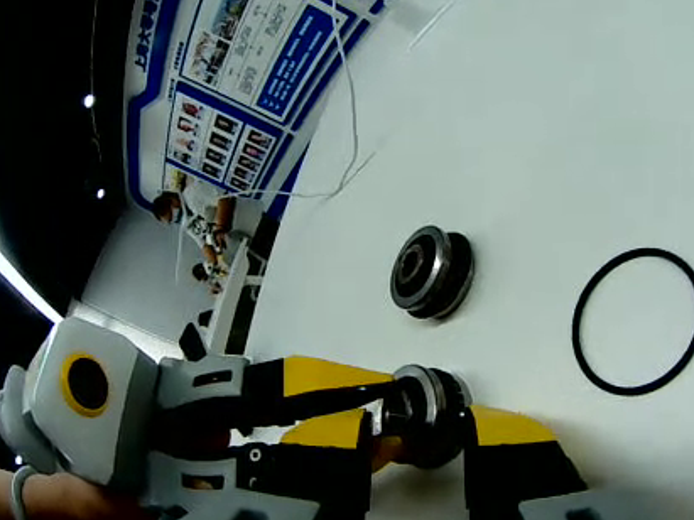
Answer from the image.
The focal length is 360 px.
> How far does the spot at (176, 471) lie from the point of view of this shot? Roughly is fine.
Estimated at 127 mm.
> Check whether the camera can see a small metal wheel. Reply YES or NO.
YES.
> Determine whether the spot at (419, 495) is positioned farther from the camera than the spot at (156, 100). Reply YES or NO.
NO.
